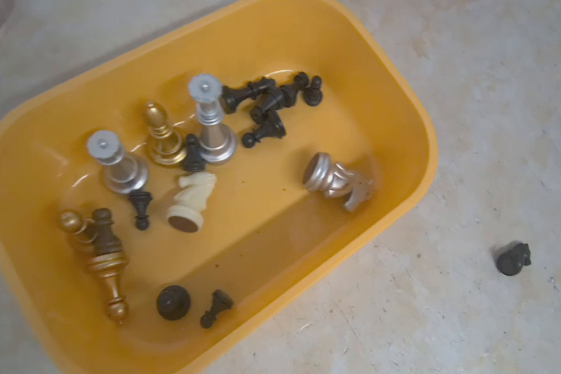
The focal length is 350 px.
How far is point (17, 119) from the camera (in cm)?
18.2
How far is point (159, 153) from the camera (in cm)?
24.1
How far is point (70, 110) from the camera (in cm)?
19.9
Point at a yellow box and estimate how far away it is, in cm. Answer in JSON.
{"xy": [276, 234], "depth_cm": 25.1}
